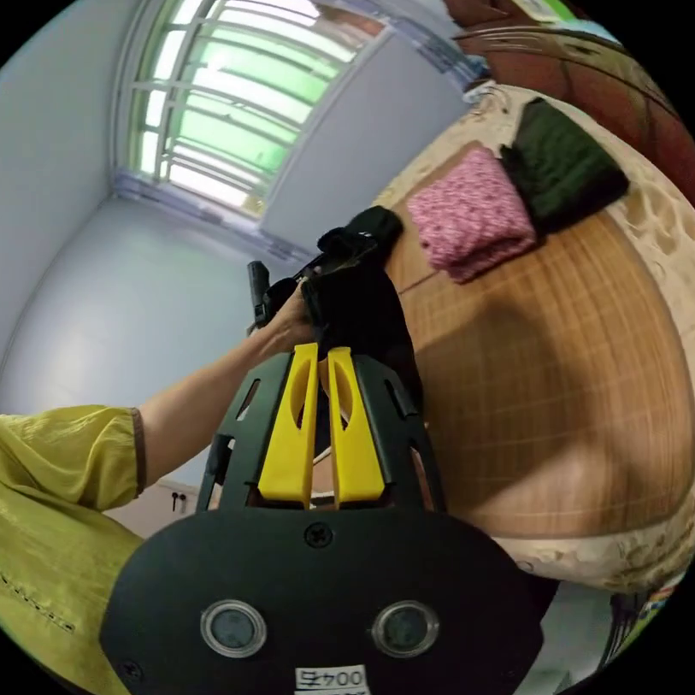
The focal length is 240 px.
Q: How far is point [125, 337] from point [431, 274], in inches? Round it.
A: 127
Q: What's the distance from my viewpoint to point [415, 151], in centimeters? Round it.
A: 189
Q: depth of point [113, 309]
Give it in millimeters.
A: 2019
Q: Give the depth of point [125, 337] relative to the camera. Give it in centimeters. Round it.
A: 207
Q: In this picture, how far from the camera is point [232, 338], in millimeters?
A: 2890
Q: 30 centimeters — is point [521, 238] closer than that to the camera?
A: No
